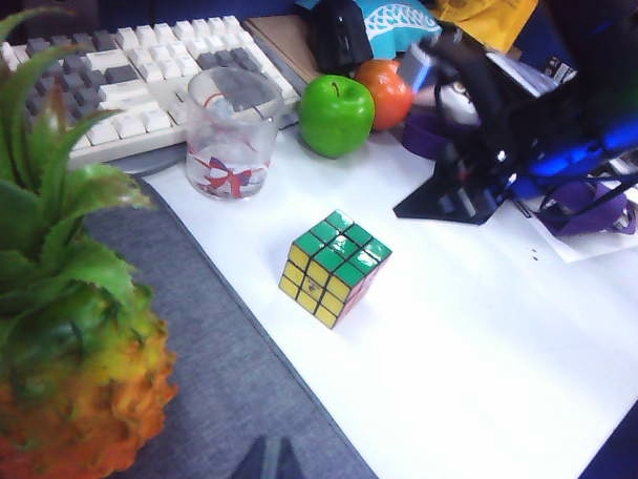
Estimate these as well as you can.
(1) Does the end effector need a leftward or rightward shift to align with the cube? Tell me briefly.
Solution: I'd say right.
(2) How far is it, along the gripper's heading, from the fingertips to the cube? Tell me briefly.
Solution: I'd say 23.0 centimetres.
